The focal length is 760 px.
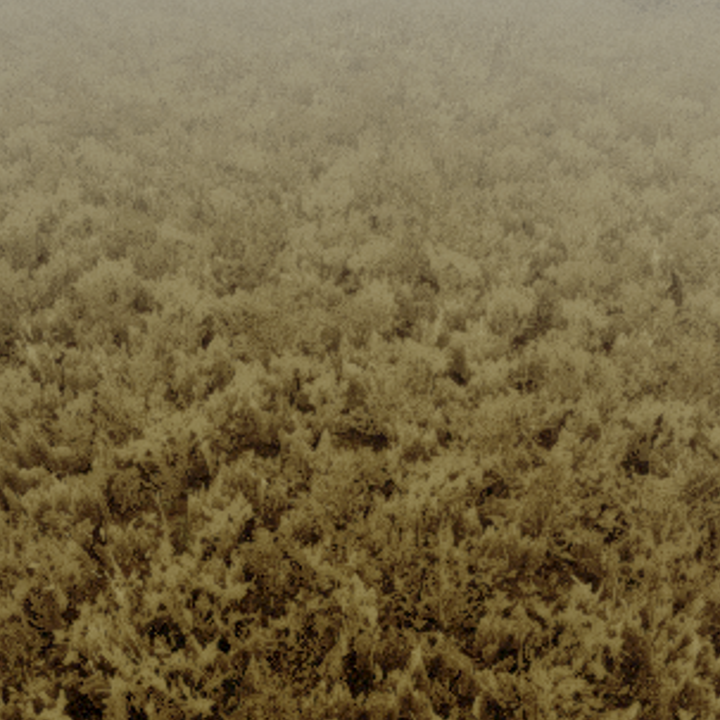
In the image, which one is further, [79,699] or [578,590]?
[578,590]

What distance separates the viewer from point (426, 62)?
14.4 meters

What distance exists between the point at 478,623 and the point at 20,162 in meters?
9.02

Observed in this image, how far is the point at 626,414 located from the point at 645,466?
1.67 ft

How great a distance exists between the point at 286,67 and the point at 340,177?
24.0 ft

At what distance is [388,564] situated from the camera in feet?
13.3

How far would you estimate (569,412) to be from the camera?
19.6 feet

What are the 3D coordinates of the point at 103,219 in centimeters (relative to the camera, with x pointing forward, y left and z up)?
(850, 285, 149)

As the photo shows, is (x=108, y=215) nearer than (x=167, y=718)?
No

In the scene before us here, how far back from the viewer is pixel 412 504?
4.39m

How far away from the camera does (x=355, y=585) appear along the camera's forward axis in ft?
12.2

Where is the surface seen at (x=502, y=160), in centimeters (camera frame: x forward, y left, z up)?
(1013, -177, 244)

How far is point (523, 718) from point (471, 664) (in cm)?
41

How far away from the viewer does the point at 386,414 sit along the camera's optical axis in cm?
571

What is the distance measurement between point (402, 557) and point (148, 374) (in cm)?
252

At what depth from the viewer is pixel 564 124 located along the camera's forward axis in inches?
478

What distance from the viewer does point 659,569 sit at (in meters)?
4.18

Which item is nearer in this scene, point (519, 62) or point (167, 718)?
point (167, 718)

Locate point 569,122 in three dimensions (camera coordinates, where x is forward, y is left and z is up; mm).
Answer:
(12273, -3130, 3492)

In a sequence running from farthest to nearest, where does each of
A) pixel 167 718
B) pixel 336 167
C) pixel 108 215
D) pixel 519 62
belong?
pixel 519 62
pixel 336 167
pixel 108 215
pixel 167 718

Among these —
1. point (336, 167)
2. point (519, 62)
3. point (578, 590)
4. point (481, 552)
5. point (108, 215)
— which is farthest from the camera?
point (519, 62)

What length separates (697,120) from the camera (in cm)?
1243

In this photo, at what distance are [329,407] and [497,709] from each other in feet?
8.58
